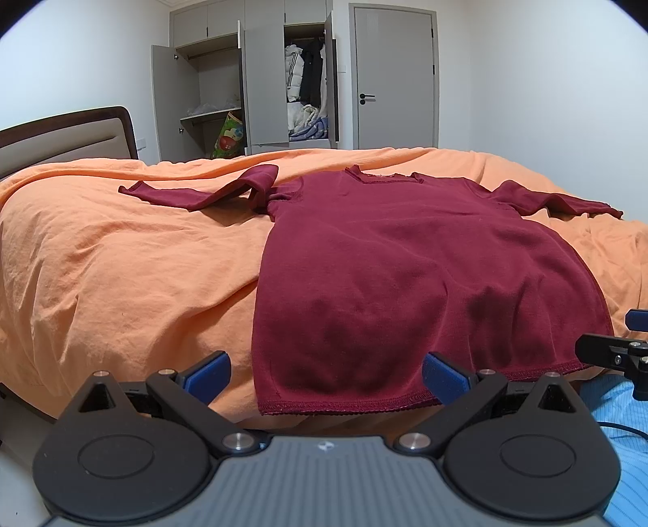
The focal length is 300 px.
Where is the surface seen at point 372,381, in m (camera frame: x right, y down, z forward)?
(0.037, 0.084, 0.240)

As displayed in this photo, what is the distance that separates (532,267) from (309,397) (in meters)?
0.269

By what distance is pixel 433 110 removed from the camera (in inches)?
101.39

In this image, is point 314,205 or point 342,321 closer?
point 342,321

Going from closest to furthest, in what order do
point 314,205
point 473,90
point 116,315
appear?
point 116,315 < point 314,205 < point 473,90

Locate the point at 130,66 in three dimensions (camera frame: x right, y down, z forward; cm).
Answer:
(-172.0, -186.1, 165.9)

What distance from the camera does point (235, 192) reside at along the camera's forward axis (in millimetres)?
453

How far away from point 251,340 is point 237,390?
0.044m

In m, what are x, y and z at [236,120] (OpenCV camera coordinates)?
(-0.933, -1.634, 2.638)

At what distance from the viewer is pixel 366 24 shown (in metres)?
2.126

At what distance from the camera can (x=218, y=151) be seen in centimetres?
299.1

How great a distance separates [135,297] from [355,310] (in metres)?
0.204

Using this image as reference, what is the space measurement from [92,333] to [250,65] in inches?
122.06

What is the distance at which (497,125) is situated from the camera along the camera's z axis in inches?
82.24

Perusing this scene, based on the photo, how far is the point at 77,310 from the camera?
217 millimetres

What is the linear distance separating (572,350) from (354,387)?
23.4 centimetres

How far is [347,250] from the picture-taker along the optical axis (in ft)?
0.982

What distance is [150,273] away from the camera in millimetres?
265

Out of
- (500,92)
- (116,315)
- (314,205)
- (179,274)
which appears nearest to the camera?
(116,315)

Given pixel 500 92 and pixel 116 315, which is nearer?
pixel 116 315

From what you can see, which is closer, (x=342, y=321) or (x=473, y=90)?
(x=342, y=321)

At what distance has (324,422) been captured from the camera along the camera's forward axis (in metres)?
0.256

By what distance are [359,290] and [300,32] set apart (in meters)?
3.257
